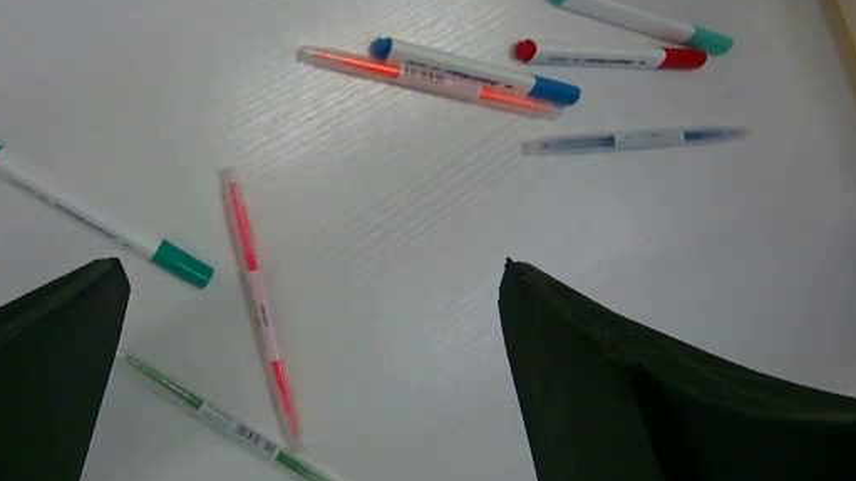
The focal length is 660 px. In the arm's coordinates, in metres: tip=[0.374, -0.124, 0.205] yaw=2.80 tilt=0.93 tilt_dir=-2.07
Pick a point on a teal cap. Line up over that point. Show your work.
Teal cap: pixel (171, 258)
Going straight down, the gripper lands at: (244, 247)
Gap right in the image: about -0.036 m
Gap up in the image: about -0.004 m
Image right, in the arm's axes = (cos(yaw), sin(yaw)) = (cos(2.80), sin(2.80)) = (-0.942, 0.335)
Image up, in the arm's axes = (-sin(yaw), cos(yaw)) = (-0.335, -0.942)
Move = gap right * image right + gap up * image up = -0.036 * (-0.942, 0.335) + (-0.004) * (-0.335, -0.942) = (0.035, -0.008) m
Goal = tip + move = (0.374, -0.124) + (0.035, -0.008) = (0.409, -0.132) m
Distance to move = sqrt(0.035^2 + (-0.008)^2) = 0.036 m
Lined up already (within 0.02 m)? 0.036 >= 0.02, so no
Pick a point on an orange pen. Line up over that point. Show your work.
Orange pen: pixel (257, 289)
Going straight down, the gripper lands at: (244, 247)
Gap right in the image: about 0.006 m
Gap up in the image: about -0.021 m
Image right, in the arm's axes = (cos(yaw), sin(yaw)) = (cos(2.80), sin(2.80)) = (-0.942, 0.335)
Image up, in the arm's axes = (-sin(yaw), cos(yaw)) = (-0.335, -0.942)
Move = gap right * image right + gap up * image up = 0.006 * (-0.942, 0.335) + (-0.021) * (-0.335, -0.942) = (0.001, 0.022) m
Goal = tip + move = (0.374, -0.124) + (0.001, 0.022) = (0.375, -0.102) m
Distance to move = sqrt(0.001^2 + 0.022^2) = 0.022 m
Lined up already (within 0.02 m)? 0.022 >= 0.02, so no
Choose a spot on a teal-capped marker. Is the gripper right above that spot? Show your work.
Teal-capped marker: pixel (0, 160)
Going straight down, the gripper lands at: (244, 247)
Gap right in the image: about -0.114 m
Gap up in the image: about 0.043 m
Image right, in the arm's axes = (cos(yaw), sin(yaw)) = (cos(2.80), sin(2.80)) = (-0.942, 0.335)
Image up, in the arm's axes = (-sin(yaw), cos(yaw)) = (-0.335, -0.942)
Move = gap right * image right + gap up * image up = -0.114 * (-0.942, 0.335) + 0.043 * (-0.335, -0.942) = (0.093, -0.079) m
Goal = tip + move = (0.374, -0.124) + (0.093, -0.079) = (0.467, -0.203) m
Distance to move = sqrt(0.093^2 + (-0.079)^2) = 0.122 m
Lined up (within 0.02 m)? 0.122 >= 0.02, so no
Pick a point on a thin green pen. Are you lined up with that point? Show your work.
Thin green pen: pixel (213, 414)
Going straight down, the gripper lands at: (244, 247)
Gap right in the image: about -0.016 m
Gap up in the image: about -0.084 m
Image right, in the arm's axes = (cos(yaw), sin(yaw)) = (cos(2.80), sin(2.80)) = (-0.942, 0.335)
Image up, in the arm's axes = (-sin(yaw), cos(yaw)) = (-0.335, -0.942)
Move = gap right * image right + gap up * image up = -0.016 * (-0.942, 0.335) + (-0.084) * (-0.335, -0.942) = (0.043, 0.074) m
Goal = tip + move = (0.374, -0.124) + (0.043, 0.074) = (0.417, -0.050) m
Distance to move = sqrt(0.043^2 + 0.074^2) = 0.086 m
Lined up (within 0.02 m)? 0.086 >= 0.02, so no
